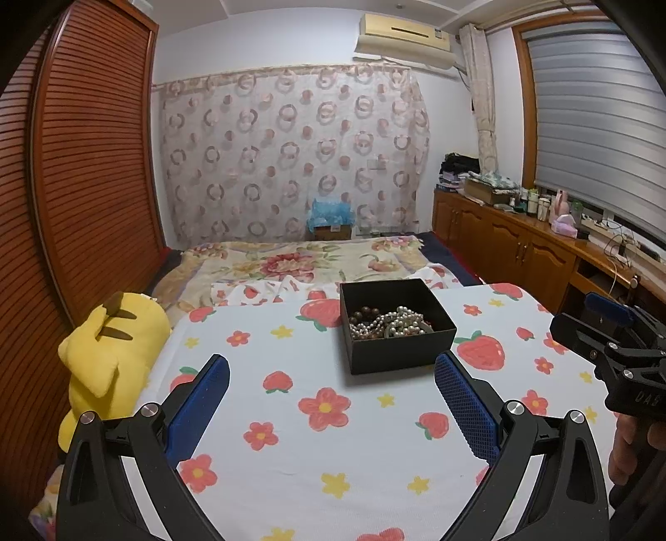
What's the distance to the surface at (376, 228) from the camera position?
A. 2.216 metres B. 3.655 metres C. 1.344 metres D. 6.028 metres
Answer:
A
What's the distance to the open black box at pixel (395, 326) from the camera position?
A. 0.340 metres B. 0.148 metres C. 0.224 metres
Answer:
A
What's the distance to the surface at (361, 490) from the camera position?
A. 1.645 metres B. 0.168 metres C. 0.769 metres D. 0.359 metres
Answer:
B
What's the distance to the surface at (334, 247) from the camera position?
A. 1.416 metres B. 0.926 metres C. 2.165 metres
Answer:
A
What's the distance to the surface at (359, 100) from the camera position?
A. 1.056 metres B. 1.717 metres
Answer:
B
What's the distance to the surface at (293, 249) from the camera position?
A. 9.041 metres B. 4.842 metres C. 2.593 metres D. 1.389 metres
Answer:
D
